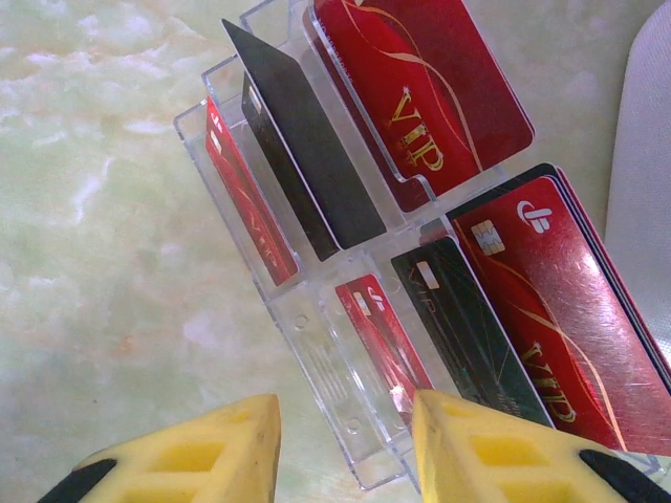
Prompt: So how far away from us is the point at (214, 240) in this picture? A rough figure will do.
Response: about 0.22 metres

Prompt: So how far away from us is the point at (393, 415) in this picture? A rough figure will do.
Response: about 0.22 metres

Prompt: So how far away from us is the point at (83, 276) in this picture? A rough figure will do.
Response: about 0.22 metres

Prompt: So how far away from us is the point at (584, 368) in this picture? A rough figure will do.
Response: about 0.12 metres

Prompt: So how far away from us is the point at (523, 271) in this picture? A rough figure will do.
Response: about 0.12 metres

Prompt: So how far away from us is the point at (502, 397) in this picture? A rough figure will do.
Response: about 0.14 metres

